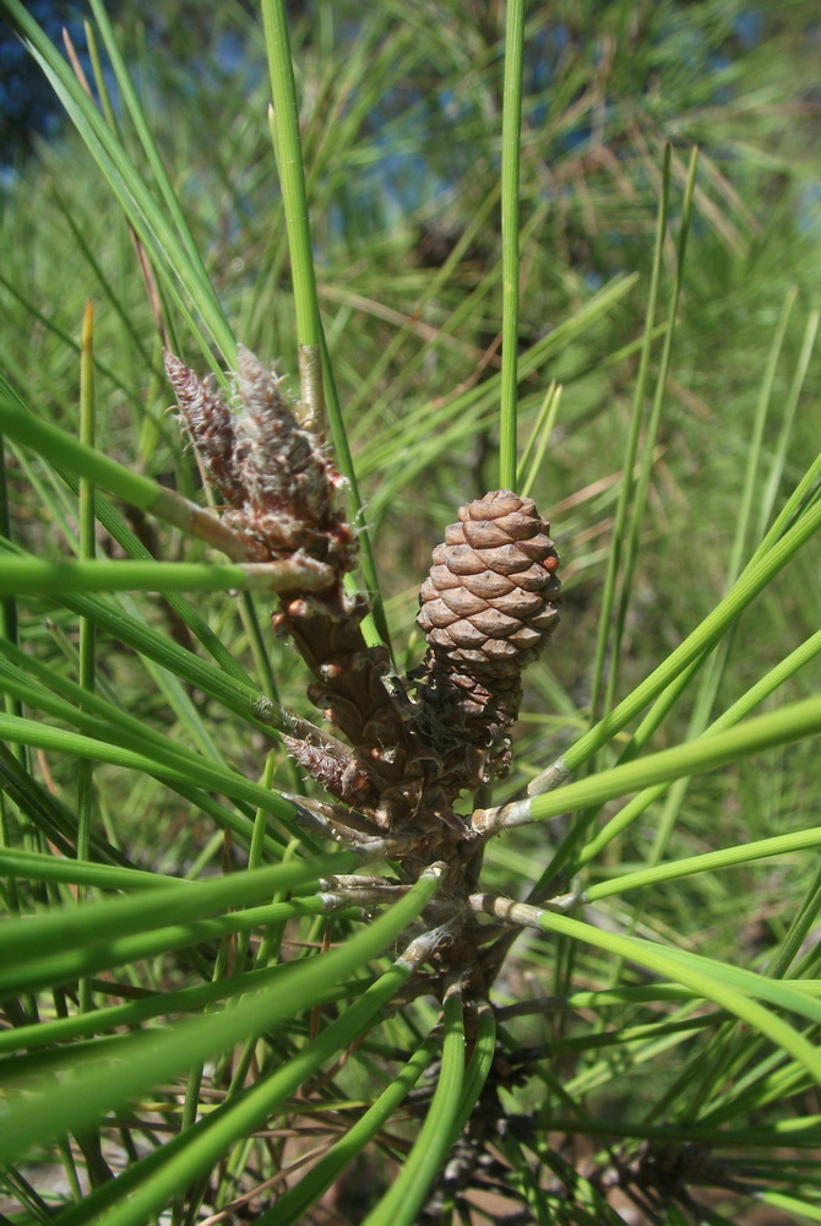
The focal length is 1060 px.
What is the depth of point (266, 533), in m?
0.094
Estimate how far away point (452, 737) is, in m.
0.121
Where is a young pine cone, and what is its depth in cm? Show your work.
Location: (483, 632)
Edge pixels: (454, 796), (507, 489)
Span in pixels = √((507 − 454)² + (796 − 489)²) = 312 px
Actual span ≈ 3.5 cm
Depth = focal length × actual span / span in pixels = 1060 × 3.5 / 312 = 11.9 cm
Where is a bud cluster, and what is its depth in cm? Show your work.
Location: (266, 464)
Edge pixels: (170, 353), (340, 574)
Span in pixels = √((340 − 170)² + (574 − 353)²) = 279 px
Actual span ≈ 2.5 cm
Depth = focal length × actual span / span in pixels = 1060 × 2.5 / 279 = 9.5 cm
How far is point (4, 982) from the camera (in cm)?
7.7
